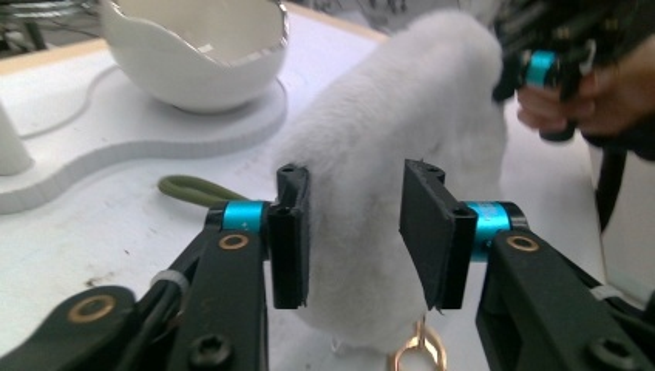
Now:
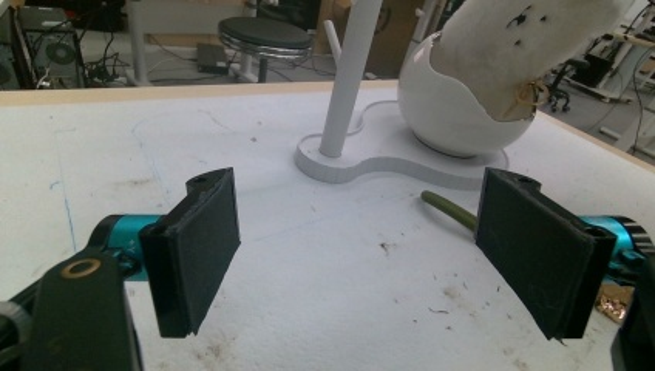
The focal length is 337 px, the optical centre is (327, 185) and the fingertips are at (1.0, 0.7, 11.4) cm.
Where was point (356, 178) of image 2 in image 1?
[68, 189]
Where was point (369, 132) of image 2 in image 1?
[96, 114]
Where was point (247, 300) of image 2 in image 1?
out of view
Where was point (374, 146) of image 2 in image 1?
[98, 133]
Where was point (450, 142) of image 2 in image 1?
[202, 101]
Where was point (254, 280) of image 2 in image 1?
out of view
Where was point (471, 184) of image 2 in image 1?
[235, 145]
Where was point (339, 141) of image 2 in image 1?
[13, 152]
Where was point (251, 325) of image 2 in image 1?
out of view
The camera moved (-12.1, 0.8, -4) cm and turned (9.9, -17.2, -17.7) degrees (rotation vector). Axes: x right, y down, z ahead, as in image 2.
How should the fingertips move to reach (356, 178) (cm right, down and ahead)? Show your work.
Same point in image 1: (68, 189)
Lens distortion: small
With the camera's turn undone = (68, 189) rotated by (-9.9, 17.2, 17.7) degrees = (202, 189)
Parallax in x = 202 - 356 = -154 px
Pixels from centre = 202 - 327 = -125 px
Depth = (focal length · move right - pixels from centre · move ahead) / parallax = (337 · (-12.1) - (-125) · (-4)) / (-154) = (-4077.7 - 500) / (-154) = -4577.7 / (-154) = 29.7 cm
Right of the camera = (x - centre x) · depth / focal length = (356 - 327) · 29.7 / 337 = 2.6 cm
Down from the camera = (y - centre y) · depth / focal length = (178 - 185) · 29.7 / 337 = -0.6 cm
From the fingertips = (right, down, depth) - fingertips = (2.6, -0.6, 29.7) - (1.0, 0.7, 11.4) = (1.6, -1.3, 18.3) cm
Is that point where the fingertips would close? no
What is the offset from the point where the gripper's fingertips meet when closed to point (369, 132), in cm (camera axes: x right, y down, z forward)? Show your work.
Same point in image 1: (96, 114)
Lens distortion: small
With the camera's turn undone = (96, 114) rotated by (-9.9, 17.2, 17.7) degrees = (244, 136)
Parallax in x = 244 - 369 = -125 px
Pixels from centre = 244 - 327 = -83 px
Depth = (focal length · move right - pixels from centre · move ahead) / parallax = (337 · (-12.1) - (-83) · (-4)) / (-125) = (-4077.7 - 332) / (-125) = -4409.7 / (-125) = 35.3 cm
Right of the camera = (x - centre x) · depth / focal length = (369 - 327) · 35.3 / 337 = 4.4 cm
Down from the camera = (y - centre y) · depth / focal length = (132 - 185) · 35.3 / 337 = -5.6 cm
From the fingertips = (right, down, depth) - fingertips = (4.4, -5.6, 35.3) - (1.0, 0.7, 11.4) = (3.4, -6.3, 23.9) cm
Is that point where the fingertips would close? no
